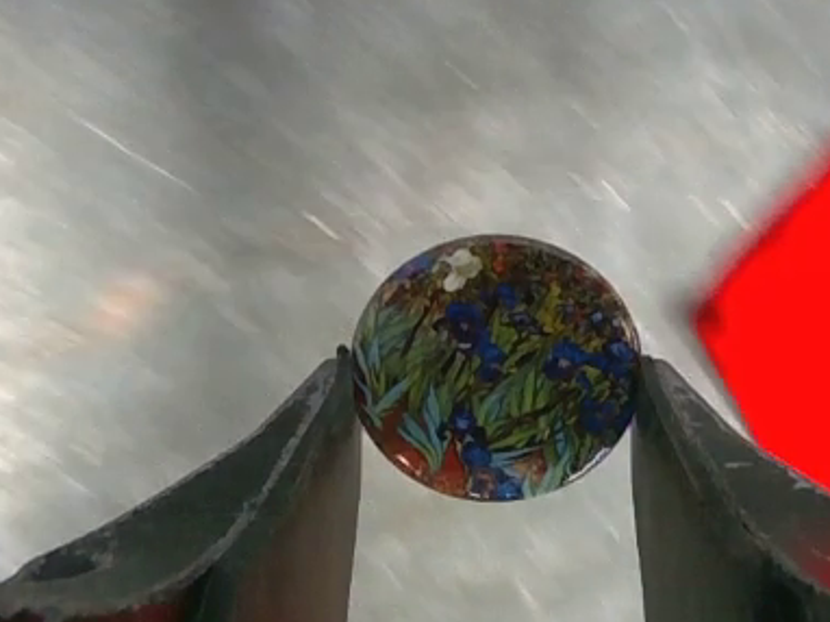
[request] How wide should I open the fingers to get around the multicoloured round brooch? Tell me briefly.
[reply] Close to 4.1 cm.
